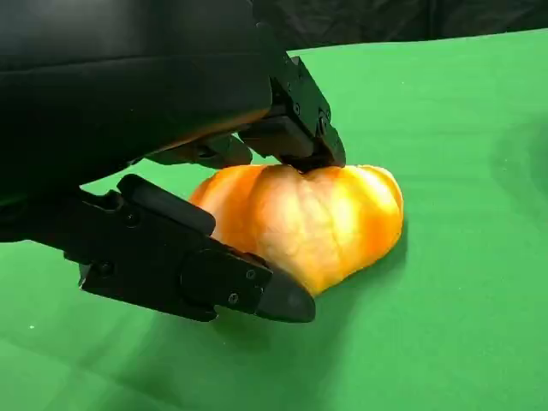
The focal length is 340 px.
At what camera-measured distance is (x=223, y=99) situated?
0.245 feet

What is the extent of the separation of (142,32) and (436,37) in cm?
86.2

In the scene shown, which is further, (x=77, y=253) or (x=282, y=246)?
(x=282, y=246)

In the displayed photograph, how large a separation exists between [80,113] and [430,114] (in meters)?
0.273

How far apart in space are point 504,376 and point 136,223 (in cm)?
12.6

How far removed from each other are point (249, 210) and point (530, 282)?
118 millimetres

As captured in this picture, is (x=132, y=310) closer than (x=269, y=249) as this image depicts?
No

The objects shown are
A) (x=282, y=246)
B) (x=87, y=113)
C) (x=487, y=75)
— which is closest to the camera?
(x=87, y=113)

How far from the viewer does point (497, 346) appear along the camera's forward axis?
119 mm

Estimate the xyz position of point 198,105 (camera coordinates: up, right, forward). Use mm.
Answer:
(21, -17, 70)

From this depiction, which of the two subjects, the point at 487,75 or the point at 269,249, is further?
the point at 487,75

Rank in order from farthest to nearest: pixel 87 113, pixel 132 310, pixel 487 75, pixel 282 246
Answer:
pixel 487 75 → pixel 132 310 → pixel 282 246 → pixel 87 113

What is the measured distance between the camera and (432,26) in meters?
0.744

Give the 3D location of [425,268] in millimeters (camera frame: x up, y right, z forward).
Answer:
(-28, 66, 152)

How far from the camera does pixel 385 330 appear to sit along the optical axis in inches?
5.23

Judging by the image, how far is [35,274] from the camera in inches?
8.00

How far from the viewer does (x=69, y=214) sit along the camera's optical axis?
7.4cm

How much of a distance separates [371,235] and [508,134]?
0.520 ft

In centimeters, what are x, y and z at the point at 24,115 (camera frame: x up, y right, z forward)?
(1.4, -4.0, 5.2)

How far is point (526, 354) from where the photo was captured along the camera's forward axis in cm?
11.6

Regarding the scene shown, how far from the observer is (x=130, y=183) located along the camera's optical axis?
3.47 inches

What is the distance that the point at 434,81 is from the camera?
322mm

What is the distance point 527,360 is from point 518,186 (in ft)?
0.344
